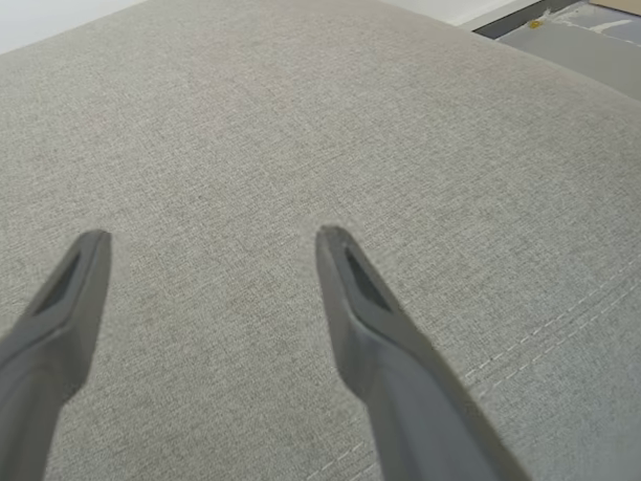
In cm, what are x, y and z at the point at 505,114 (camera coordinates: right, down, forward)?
(9.4, -6.5, 28.2)

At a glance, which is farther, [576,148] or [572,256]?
[576,148]

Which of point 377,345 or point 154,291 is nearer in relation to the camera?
point 377,345

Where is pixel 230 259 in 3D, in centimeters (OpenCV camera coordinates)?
(-3.9, 0.8, 22.2)

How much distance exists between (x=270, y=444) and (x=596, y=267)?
150 mm

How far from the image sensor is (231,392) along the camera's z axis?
0.606ft

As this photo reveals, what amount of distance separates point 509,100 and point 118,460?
0.847ft

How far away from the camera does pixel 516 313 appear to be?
8.34 inches

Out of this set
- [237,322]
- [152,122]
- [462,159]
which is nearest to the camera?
[237,322]

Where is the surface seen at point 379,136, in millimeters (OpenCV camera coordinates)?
(30, -54, 272)

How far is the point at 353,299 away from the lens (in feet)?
0.303

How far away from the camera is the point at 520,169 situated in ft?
0.839

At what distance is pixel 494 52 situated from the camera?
13.12 inches

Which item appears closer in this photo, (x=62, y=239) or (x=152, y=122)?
(x=62, y=239)

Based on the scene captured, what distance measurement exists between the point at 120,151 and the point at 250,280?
0.121m

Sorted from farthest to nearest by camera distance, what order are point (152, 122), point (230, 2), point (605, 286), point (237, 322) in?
point (230, 2)
point (152, 122)
point (605, 286)
point (237, 322)

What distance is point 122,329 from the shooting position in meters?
0.198

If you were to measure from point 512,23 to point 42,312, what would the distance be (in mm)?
1095

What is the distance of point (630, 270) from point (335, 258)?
0.177 metres

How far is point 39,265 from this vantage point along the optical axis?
21.8 cm

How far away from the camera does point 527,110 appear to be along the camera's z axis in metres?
0.285

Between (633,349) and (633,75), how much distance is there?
31.70 inches

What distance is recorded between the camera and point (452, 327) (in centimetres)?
20.6
